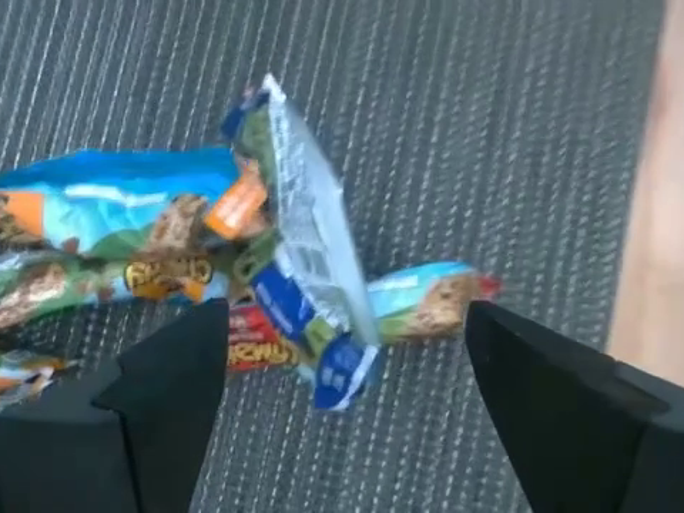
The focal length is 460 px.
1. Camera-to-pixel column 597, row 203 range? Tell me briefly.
About 21.3 centimetres.
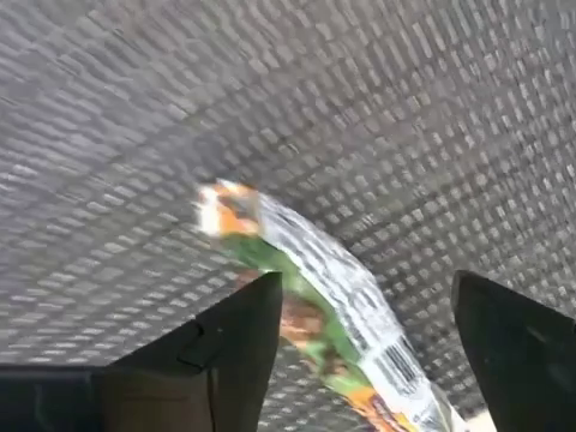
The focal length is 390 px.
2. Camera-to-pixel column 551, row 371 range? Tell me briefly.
About 5.7 centimetres.
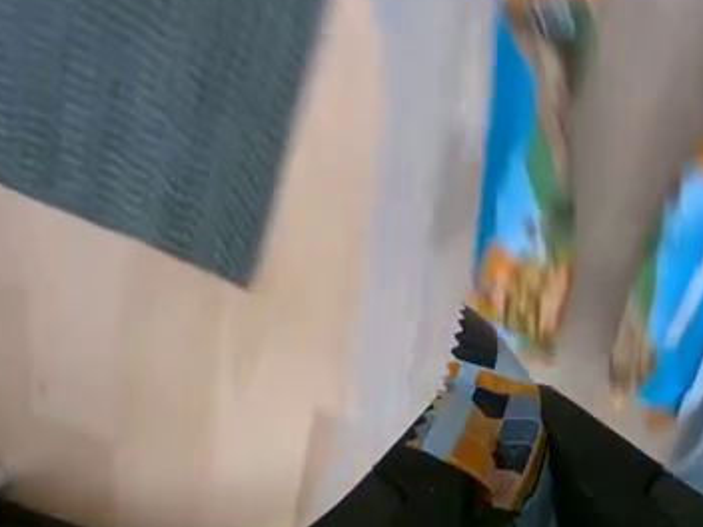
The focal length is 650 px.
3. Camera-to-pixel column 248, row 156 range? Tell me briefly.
About 26.0 centimetres.
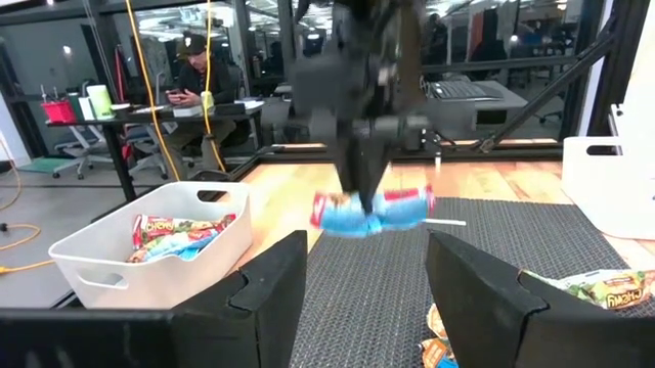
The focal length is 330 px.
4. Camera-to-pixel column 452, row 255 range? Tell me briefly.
About 8.4 centimetres.
